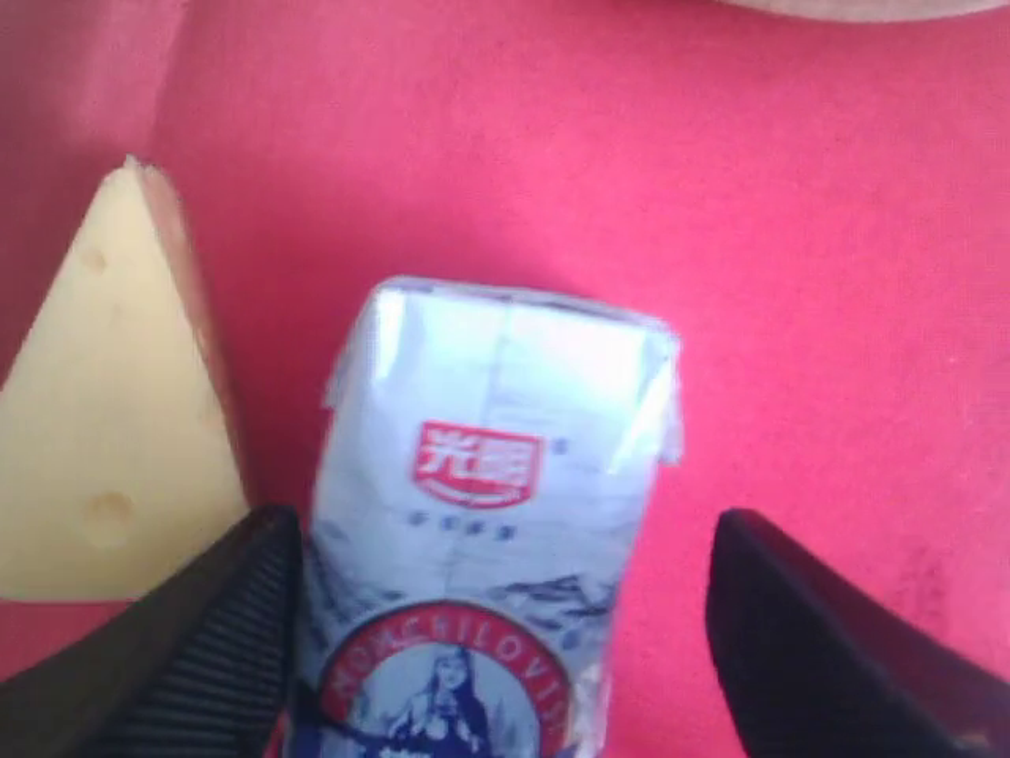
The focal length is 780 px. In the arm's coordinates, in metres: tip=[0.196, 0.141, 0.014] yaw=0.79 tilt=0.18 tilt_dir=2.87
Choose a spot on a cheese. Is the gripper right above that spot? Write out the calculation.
Cheese: at (120, 482)
Where the gripper would land: (511, 567)
Offset right in the image ~ -0.061 m
Offset up in the image ~ 0.011 m
Image right, in the arm's axes = (cos(yaw), sin(yaw)) = (cos(0.79), sin(0.79)) = (0.704, 0.710)
Image up, in the arm's axes = (-sin(yaw), cos(yaw)) = (-0.710, 0.704)
Move = offset right * image right + offset up * image up = -0.061 * (0.704, 0.710) + 0.011 * (-0.710, 0.704) = (-0.051, -0.036) m
New position = tip + move = (0.196, 0.141) + (-0.051, -0.036) = (0.145, 0.105) m
Distance to move = sqrt((-0.051)**2 + (-0.036)**2) = 0.062 m
Lined up (within 0.02 m)? 0.062 >= 0.02, so no
